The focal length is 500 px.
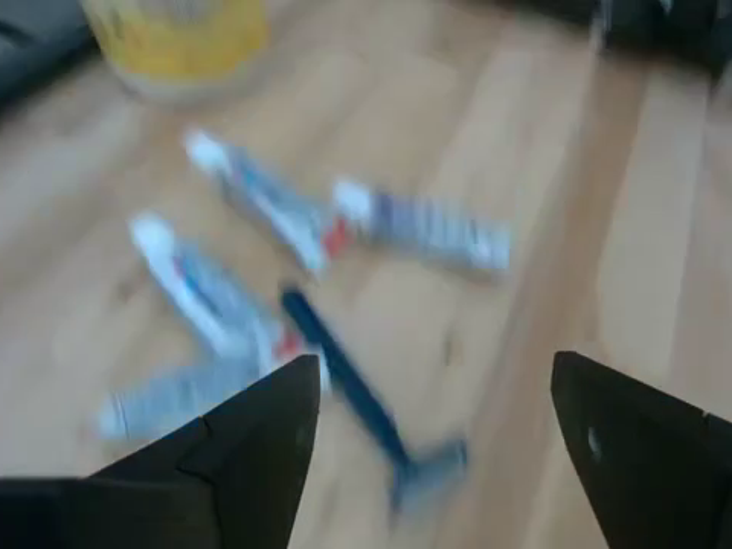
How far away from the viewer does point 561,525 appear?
19.2 centimetres

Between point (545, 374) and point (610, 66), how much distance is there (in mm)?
279

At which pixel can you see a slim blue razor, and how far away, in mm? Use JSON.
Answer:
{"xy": [356, 388], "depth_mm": 221}

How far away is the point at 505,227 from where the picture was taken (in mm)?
279

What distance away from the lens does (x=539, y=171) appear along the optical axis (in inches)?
12.06

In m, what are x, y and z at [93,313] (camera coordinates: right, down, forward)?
(-0.128, 0.018, 0.240)

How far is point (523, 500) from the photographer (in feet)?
0.65

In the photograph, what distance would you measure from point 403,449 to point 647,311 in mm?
149

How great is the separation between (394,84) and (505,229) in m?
0.14

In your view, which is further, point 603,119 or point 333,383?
point 603,119

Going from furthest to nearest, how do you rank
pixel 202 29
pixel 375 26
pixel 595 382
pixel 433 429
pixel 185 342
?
pixel 375 26, pixel 202 29, pixel 185 342, pixel 433 429, pixel 595 382

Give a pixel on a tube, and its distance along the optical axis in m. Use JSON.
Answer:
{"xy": [423, 229], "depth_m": 0.258}

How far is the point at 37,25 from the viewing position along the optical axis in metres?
0.35

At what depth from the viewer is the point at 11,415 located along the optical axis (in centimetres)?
21.2

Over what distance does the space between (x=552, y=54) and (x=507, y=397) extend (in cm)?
29.3

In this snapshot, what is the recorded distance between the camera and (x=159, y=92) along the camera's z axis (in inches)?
12.71

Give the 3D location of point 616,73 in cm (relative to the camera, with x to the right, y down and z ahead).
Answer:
(19.5, -15.6, 37.1)

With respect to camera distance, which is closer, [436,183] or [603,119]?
[436,183]

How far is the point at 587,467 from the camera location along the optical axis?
0.289 ft
